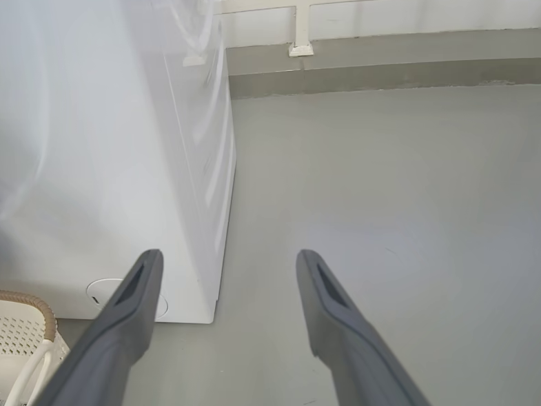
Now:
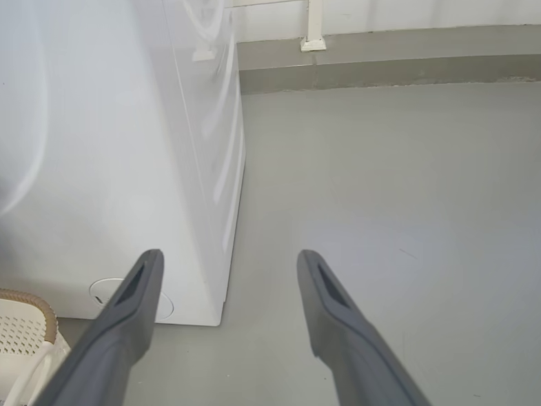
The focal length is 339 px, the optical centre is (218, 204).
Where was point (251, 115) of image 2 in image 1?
[242, 119]
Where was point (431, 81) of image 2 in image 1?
[415, 85]
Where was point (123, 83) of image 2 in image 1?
[119, 94]
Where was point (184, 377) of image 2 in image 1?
[179, 373]
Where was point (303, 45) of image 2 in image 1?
[291, 51]
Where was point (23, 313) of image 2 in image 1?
[22, 313]
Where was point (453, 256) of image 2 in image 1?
[435, 253]
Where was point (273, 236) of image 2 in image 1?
[264, 236]
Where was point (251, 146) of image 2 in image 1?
[242, 149]
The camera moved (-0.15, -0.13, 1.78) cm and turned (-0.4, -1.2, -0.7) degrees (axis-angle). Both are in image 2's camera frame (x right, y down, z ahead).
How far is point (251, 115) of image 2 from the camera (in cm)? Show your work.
Match in image 1: (242, 119)
Lens distortion: small
With the camera's turn undone = (242, 119) rotated by (0.4, 1.2, 0.7) degrees = (250, 117)
Shift in y = 117 − 115 = 2 px, too small to triangulate
Depth ≈ 85.8 cm
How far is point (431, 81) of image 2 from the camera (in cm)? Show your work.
Match in image 1: (415, 85)
Lens distortion: small
With the camera's turn undone = (415, 85) rotated by (0.4, 1.2, 0.7) degrees = (427, 83)
Shift in x = 427 − 431 = -4 px, too small to triangulate
Depth ≈ 84.5 cm
